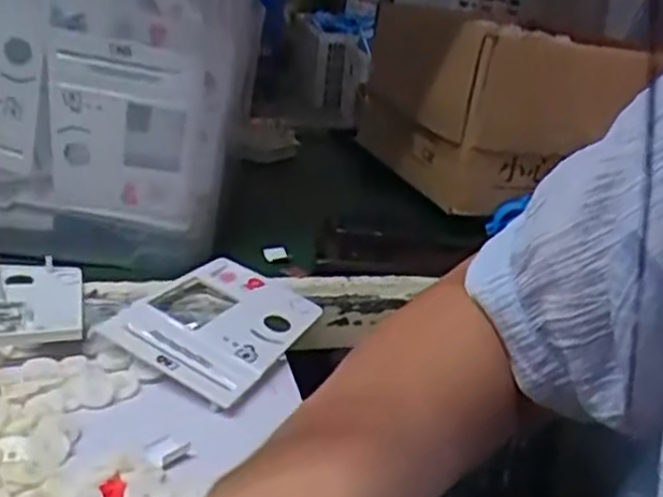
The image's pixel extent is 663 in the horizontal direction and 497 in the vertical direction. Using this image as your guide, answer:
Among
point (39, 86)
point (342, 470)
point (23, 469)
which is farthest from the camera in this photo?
point (39, 86)

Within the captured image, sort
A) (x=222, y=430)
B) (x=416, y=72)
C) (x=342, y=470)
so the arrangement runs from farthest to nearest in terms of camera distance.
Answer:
1. (x=416, y=72)
2. (x=222, y=430)
3. (x=342, y=470)

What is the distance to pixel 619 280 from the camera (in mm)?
293

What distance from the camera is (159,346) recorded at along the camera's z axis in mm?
529

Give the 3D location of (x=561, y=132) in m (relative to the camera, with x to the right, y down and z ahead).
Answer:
(0.238, -0.120, 0.796)

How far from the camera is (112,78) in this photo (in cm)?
61.1

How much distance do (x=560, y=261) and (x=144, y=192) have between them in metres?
0.43

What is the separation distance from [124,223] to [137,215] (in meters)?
0.01

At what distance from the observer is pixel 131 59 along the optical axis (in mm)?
597

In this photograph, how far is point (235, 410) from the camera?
1.636ft

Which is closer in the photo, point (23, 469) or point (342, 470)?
point (342, 470)

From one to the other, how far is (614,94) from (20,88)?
1.901 feet

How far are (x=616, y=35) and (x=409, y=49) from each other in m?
0.61

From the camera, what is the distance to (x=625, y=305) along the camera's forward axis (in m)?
0.29

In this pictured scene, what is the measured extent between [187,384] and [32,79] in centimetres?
27.1

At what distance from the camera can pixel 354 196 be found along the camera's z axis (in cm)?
94.8

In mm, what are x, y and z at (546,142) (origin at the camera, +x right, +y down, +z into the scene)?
(221, -110, 791)

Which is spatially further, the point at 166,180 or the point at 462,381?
the point at 166,180

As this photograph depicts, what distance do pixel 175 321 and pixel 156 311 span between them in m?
0.02

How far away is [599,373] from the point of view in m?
0.33

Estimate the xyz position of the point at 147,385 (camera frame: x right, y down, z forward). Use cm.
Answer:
(-12.3, 9.2, 51.6)

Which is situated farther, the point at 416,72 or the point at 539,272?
the point at 416,72

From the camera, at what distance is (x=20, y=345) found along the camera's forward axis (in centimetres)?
53.2
